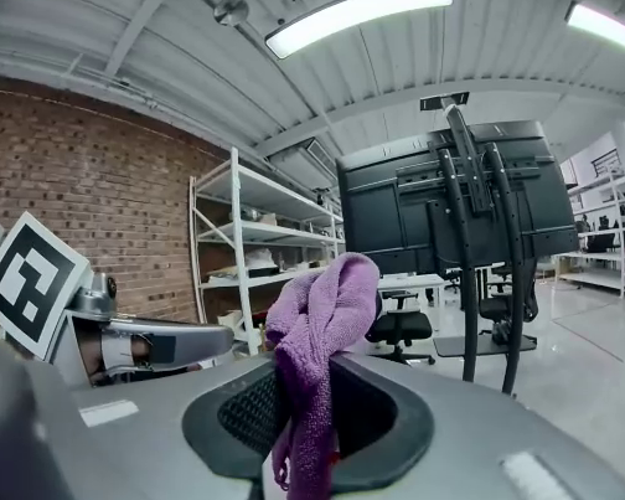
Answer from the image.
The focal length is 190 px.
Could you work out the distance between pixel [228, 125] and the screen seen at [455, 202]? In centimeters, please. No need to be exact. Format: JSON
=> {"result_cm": 249}
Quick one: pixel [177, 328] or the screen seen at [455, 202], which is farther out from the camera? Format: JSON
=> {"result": "screen seen at [455, 202]"}
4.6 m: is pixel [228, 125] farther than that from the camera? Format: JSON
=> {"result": false}
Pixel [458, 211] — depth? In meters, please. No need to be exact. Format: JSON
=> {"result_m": 0.61}
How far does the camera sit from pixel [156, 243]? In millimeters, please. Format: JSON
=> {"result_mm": 1215}
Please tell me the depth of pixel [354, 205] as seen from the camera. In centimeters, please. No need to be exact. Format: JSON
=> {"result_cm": 95}
